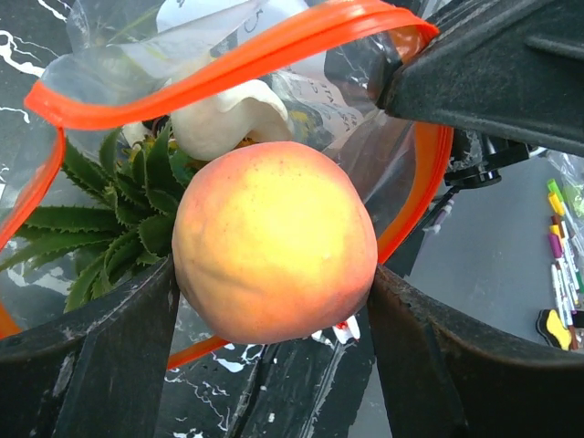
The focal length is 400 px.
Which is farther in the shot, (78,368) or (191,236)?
(191,236)

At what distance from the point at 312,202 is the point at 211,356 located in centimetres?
26.3

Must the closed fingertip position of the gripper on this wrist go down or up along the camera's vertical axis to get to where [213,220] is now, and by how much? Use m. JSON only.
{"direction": "up", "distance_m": 0.020}

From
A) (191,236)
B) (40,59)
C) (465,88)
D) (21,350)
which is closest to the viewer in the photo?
(21,350)

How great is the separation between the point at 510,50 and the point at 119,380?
0.122 m

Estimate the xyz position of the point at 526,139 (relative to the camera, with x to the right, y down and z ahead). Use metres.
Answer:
(0.064, -0.022, 0.110)

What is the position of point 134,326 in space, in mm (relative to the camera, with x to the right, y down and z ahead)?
(-41, 28, 101)

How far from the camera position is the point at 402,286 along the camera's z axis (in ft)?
0.380

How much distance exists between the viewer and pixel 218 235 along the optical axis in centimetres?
11.4

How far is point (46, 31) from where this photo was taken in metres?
0.297

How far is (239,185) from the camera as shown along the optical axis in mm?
117

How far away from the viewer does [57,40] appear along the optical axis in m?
0.301

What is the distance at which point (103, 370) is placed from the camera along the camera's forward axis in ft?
0.272

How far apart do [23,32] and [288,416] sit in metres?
0.393

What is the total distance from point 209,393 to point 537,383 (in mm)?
325

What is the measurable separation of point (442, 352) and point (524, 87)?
71 mm

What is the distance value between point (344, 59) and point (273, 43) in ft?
0.063

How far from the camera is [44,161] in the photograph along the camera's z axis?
283 millimetres

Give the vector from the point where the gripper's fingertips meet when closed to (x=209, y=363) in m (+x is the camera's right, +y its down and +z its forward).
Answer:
(-0.063, 0.104, 0.185)

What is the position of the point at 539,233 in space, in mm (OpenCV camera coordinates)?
(406, 23, 655)

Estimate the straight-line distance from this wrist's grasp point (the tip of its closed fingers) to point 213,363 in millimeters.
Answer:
223

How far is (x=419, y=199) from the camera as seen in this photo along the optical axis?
139mm

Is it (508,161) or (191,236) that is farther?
(508,161)

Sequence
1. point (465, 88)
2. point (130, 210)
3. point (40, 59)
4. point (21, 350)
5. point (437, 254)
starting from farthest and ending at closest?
point (437, 254)
point (40, 59)
point (130, 210)
point (465, 88)
point (21, 350)

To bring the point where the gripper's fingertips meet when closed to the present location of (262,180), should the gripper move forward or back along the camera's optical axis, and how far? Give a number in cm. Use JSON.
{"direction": "back", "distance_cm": 3.1}

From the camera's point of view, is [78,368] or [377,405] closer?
[78,368]

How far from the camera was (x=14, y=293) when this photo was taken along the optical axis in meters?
0.266
